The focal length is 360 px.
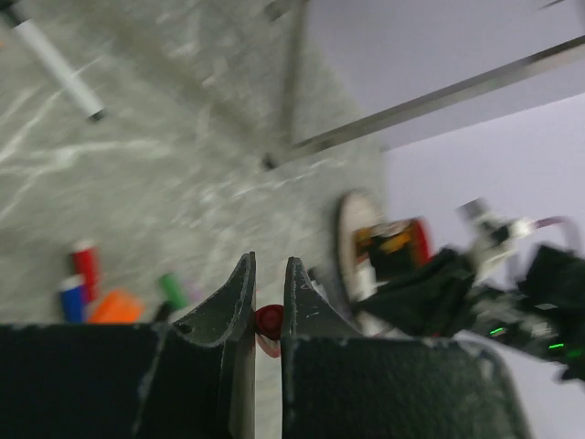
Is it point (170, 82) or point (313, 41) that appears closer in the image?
point (170, 82)

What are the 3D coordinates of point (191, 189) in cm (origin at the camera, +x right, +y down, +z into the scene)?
(-9.6, -3.1, 34.3)

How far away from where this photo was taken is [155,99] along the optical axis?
1.074 ft

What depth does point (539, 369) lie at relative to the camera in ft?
2.160

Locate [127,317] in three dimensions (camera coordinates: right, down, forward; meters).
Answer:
(-0.115, 0.067, 0.249)

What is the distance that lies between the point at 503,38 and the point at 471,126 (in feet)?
0.824

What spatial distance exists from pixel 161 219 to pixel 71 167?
0.080 metres

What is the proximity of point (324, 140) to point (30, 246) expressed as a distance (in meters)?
0.301

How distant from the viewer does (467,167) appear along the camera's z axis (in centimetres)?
86.1

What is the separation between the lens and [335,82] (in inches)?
29.55

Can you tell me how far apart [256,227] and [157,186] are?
0.453 ft

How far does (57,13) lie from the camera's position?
0.262 meters

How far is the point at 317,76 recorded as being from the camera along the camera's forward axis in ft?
2.211

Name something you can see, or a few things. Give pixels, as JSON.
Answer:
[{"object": "small red pen cap", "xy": [268, 322]}]

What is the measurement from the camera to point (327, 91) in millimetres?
705

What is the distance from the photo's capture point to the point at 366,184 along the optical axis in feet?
2.596

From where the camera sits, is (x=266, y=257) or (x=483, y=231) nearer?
(x=483, y=231)

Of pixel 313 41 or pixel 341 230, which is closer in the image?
pixel 341 230
